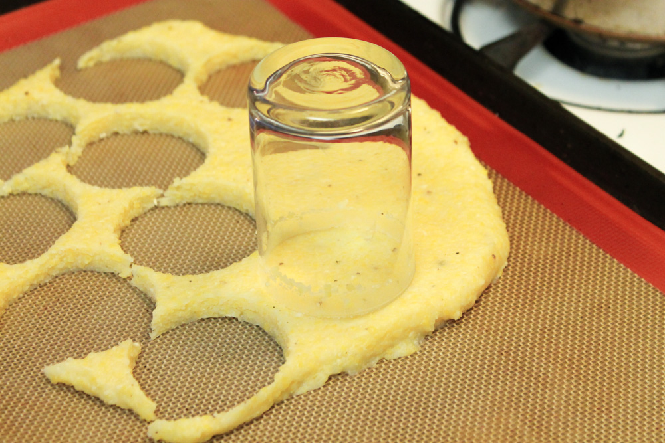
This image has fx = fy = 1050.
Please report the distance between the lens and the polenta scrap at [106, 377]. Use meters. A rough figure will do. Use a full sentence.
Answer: The camera is separated from the polenta scrap at [106, 377] by 0.40 meters.
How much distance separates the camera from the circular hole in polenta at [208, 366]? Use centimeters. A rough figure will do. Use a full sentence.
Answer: The circular hole in polenta at [208, 366] has a depth from the camera of 41 centimeters.
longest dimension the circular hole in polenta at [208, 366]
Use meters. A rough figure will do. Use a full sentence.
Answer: From one end to the other, the circular hole in polenta at [208, 366] is roughly 0.06 meters.
